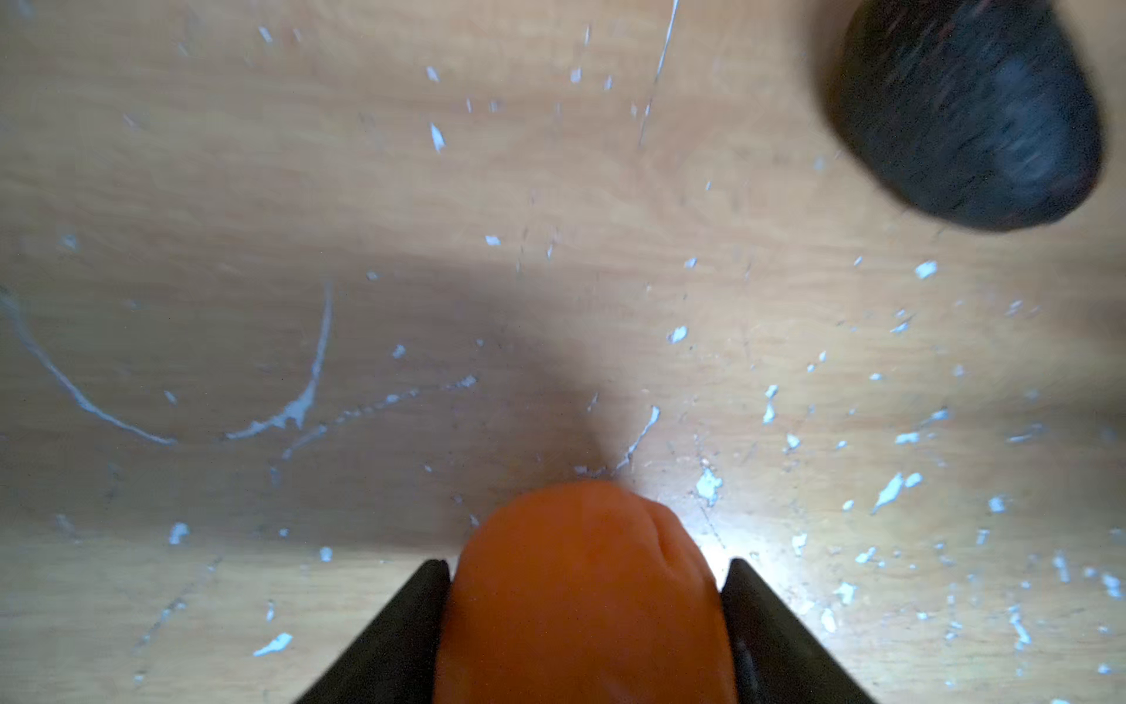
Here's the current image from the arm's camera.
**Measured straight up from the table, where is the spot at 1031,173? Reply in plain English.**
Its height is 0.036m.

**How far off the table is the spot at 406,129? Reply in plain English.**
Its height is 0.000m.

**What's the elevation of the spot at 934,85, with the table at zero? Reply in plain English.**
It's 0.036m up.

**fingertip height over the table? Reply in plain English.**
The tips are 0.041m up.

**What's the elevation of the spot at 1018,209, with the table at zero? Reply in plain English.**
It's 0.030m up.

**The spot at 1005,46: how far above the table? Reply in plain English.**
It's 0.045m up.

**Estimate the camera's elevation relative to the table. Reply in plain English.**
It's 0.136m up.

